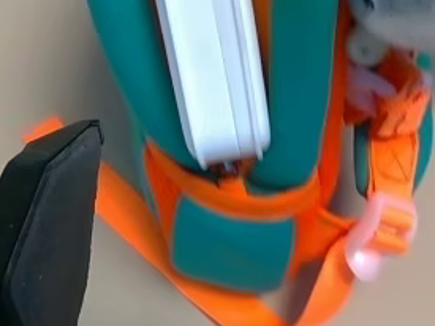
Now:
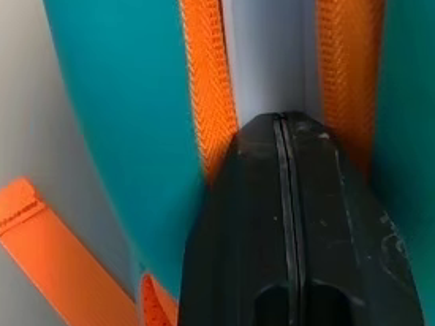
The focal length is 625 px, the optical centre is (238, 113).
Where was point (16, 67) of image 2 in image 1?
[55, 38]
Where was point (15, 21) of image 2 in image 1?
[51, 5]
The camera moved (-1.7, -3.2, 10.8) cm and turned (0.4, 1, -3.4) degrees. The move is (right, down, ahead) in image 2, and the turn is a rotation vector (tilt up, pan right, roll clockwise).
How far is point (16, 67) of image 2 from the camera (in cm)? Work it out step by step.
Match in image 1: (55, 38)
Lens distortion: small
With the camera's turn undone = (55, 38) rotated by (-0.4, -1, 3.4) degrees = (48, 31)
Shift in y = 31 - 67 = -36 px
Pixels from centre = 31 - 113 = -82 px
Depth = (focal length * move down - pixels from centre * move ahead) / shift = (625 * (-3.2) - (-82) * 10.8) / (-36) = (-2000 - (-885.6)) / (-36) = -1114.4 / (-36) = 31.0 cm
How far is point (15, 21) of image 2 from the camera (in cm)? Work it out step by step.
Match in image 1: (51, 5)
Lens distortion: small
With the camera's turn undone = (51, 5) rotated by (-0.4, -1, 3.4) degrees = (46, -2)
Shift in x = 46 - 15 = 31 px
Pixels from centre = 46 - 238 = -192 px
Depth = (focal length * move right - pixels from centre * move ahead) / shift = (625 * (-1.7) - (-192) * 10.8) / 31 = (-1062.5 - (-2073.6)) / 31 = 1011.1 / 31 = 32.6 cm
